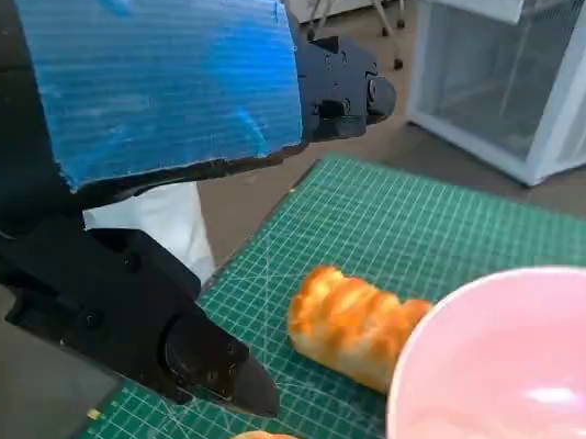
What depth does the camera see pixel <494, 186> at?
roughly 60.7 inches
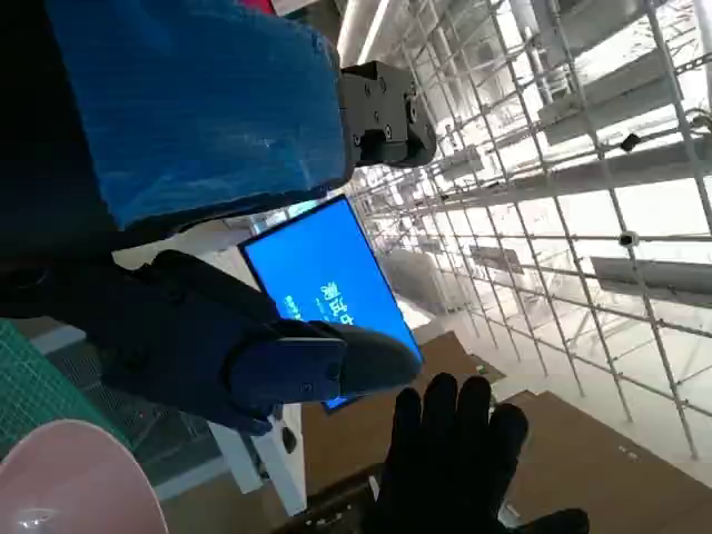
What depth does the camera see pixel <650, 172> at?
roughly 99.4 inches
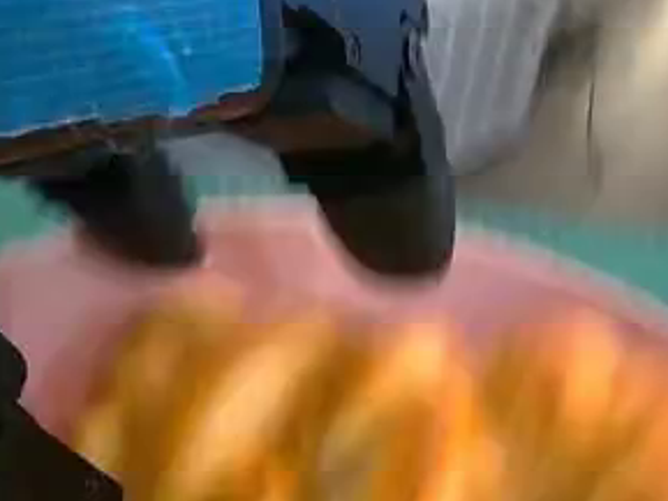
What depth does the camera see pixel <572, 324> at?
roughly 8.9 inches
